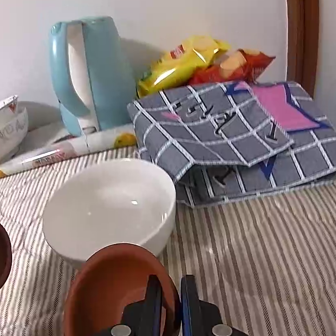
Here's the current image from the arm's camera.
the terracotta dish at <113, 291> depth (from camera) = 0.120 m
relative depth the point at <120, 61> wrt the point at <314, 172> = 0.122 m
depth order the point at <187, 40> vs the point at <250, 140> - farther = the point at <187, 40>
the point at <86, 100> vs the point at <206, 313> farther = the point at <86, 100>
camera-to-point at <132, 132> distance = 0.372 m
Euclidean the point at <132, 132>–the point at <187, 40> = 0.228 m
